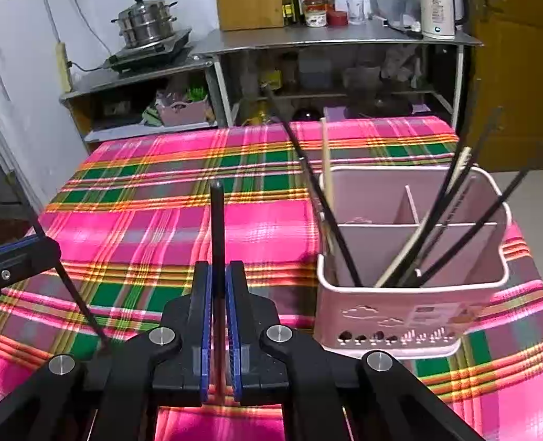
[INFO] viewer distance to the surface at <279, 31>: 125.2 cm
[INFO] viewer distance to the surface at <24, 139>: 102.3 cm
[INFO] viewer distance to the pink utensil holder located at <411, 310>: 21.5 cm
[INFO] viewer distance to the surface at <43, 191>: 119.2 cm
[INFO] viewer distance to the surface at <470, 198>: 24.7 cm
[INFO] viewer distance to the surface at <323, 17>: 123.5 cm
